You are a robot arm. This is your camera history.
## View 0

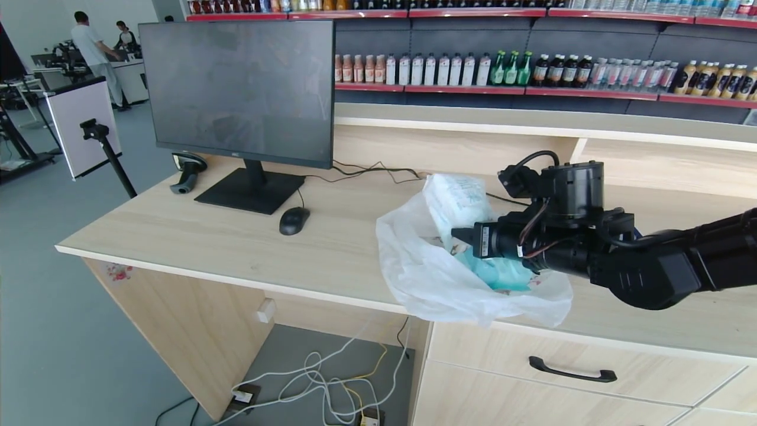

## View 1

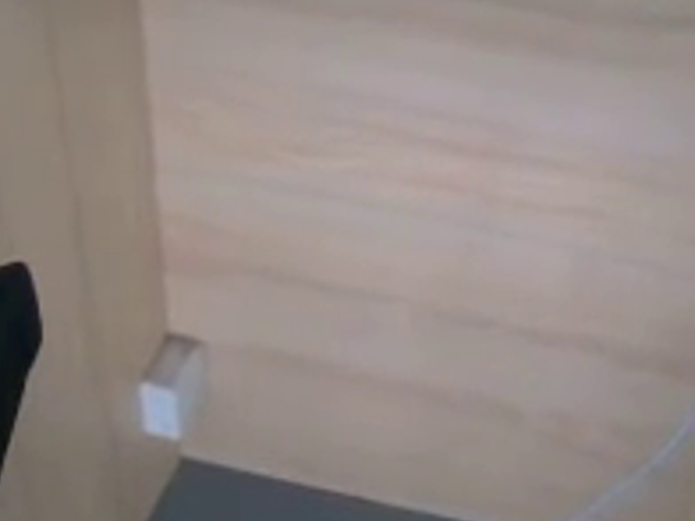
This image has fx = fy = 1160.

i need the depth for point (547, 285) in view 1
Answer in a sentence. Its depth is about 42.6 in.
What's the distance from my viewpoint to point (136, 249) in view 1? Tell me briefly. About 43.9 in.
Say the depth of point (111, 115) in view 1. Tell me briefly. Estimated at 39.2 in.
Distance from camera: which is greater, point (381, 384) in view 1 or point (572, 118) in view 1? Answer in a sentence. Point (381, 384) in view 1 is deeper.
